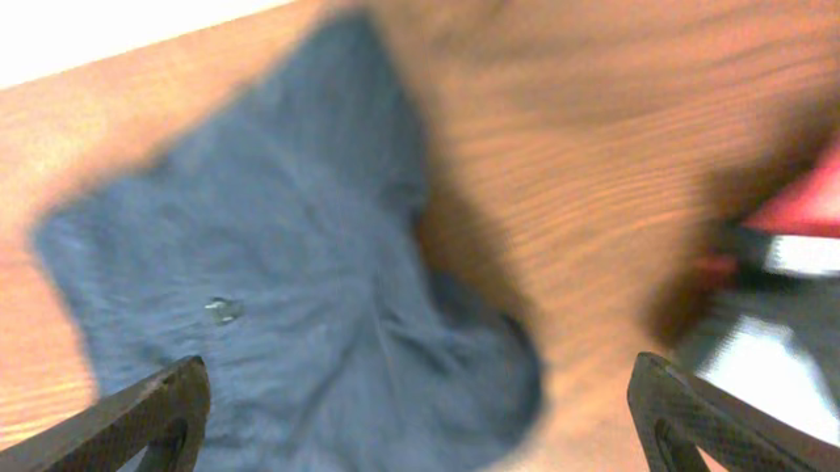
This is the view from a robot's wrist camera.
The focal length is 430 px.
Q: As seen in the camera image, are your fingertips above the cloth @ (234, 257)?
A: no
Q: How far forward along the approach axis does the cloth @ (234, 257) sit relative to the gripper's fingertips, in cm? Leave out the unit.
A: 16.8
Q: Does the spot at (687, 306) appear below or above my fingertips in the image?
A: above
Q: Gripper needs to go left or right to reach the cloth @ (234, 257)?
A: left
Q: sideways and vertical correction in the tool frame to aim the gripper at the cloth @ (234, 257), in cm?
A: left 11.7 / down 5.5
